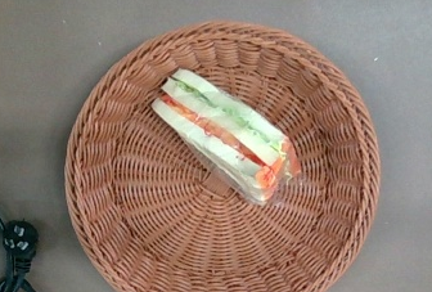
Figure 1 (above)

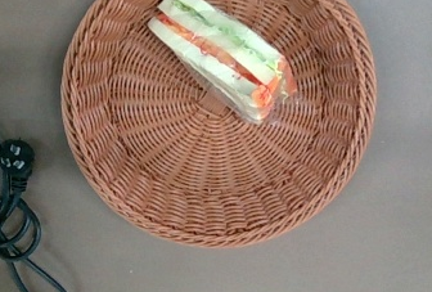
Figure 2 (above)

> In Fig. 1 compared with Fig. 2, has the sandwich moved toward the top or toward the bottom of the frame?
toward the bottom
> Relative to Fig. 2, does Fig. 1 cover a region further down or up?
up
